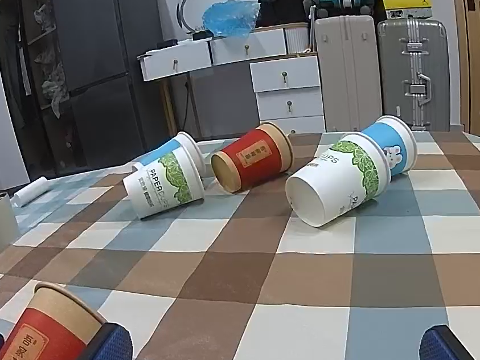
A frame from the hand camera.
Of the blue cup located at (x=390, y=133) and the red cup located at (x=254, y=158), how many sit further left in the photo than the red cup located at (x=254, y=158): none or one? None.
If the red cup located at (x=254, y=158) and the blue cup located at (x=390, y=133) swapped places, would the red cup located at (x=254, y=158) end up farther right in the picture? Yes.
